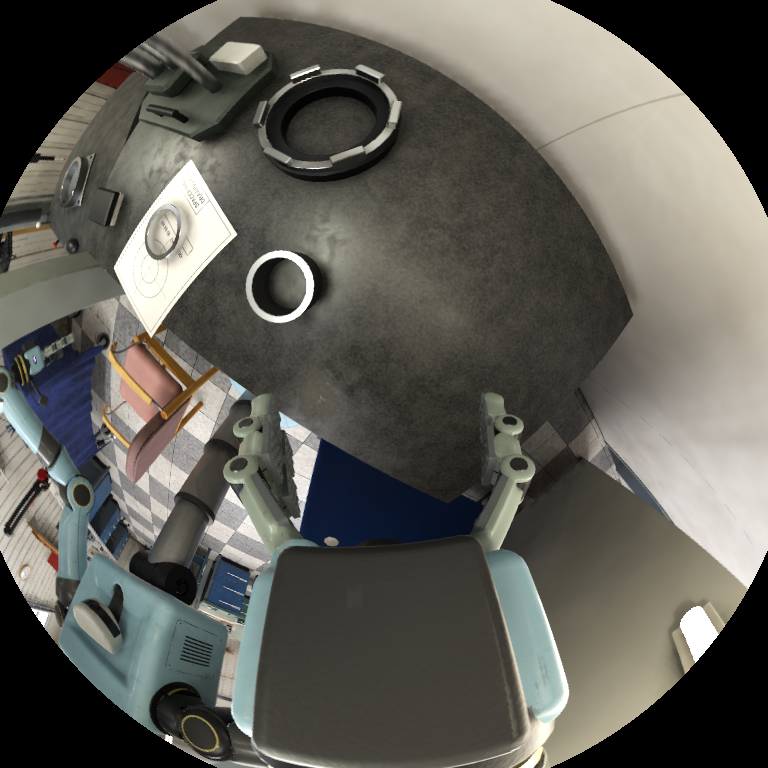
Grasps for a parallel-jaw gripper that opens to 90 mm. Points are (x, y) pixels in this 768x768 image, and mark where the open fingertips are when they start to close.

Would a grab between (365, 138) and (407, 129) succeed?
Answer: Yes

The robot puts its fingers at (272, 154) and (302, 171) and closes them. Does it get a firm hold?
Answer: No

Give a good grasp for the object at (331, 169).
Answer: [[349, 144], [361, 178]]

